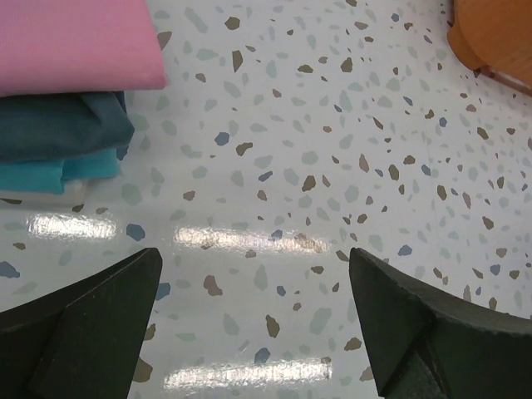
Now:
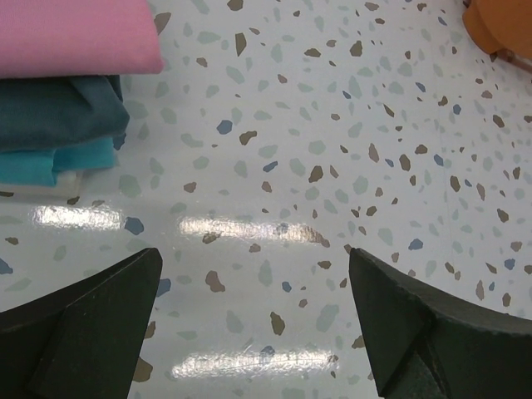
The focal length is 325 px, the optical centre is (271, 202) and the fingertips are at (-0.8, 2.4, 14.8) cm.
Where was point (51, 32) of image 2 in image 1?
[65, 53]
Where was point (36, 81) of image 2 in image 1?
[48, 97]
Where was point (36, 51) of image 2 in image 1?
[51, 71]
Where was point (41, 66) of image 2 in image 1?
[55, 84]
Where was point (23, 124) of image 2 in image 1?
[36, 136]
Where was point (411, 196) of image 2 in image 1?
[399, 204]
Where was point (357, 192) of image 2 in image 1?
[348, 200]
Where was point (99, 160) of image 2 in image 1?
[103, 170]
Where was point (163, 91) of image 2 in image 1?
[163, 105]
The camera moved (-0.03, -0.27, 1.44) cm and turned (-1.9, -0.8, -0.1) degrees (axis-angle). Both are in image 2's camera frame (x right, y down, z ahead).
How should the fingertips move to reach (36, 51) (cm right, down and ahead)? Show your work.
In image 1: (51, 71)
Lens distortion: small
Without the rotation = (51, 71) rotated by (1.9, 0.8, 0.1) degrees = (55, 59)
Disparity in x = 55 − 36 = 19 px
Pixels from centre = 55 − 271 = -216 px
Depth = (focal length × move right − pixels from centre × move ahead) ÷ disparity = (325 × (-0.03) − (-216) × 1.44) ÷ 19 = (-9.75 − (-311.04)) ÷ 19 = 301.29 ÷ 19 = 15.9 cm
Right of the camera ≈ -11.7 cm
Down from the camera ≈ -7.4 cm
Offset = (right, down, depth) − fingertips = (-11.7, -7.4, 15.9) − (-0.8, 2.4, 14.8) = (-10.9, -9.8, 1.1) cm
Is that point where the fingertips would close? no
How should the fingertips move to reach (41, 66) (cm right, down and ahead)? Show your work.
In image 1: (55, 84)
Lens distortion: small
Without the rotation = (55, 84) rotated by (1.9, 0.8, 0.1) degrees = (59, 72)
Disparity in x = 59 − 41 = 18 px
Pixels from centre = 59 − 271 = -212 px
Depth = (focal length × move right − pixels from centre × move ahead) ÷ disparity = (325 × (-0.03) − (-212) × 1.44) ÷ 18 = (-9.75 − (-305.28)) ÷ 18 = 295.53 ÷ 18 = 16.4 cm
Right of the camera ≈ -11.8 cm
Down from the camera ≈ -6.9 cm
Offset = (right, down, depth) − fingertips = (-11.8, -6.9, 16.4) − (-0.8, 2.4, 14.8) = (-11.0, -9.3, 1.6) cm
Is that point where the fingertips would close? no
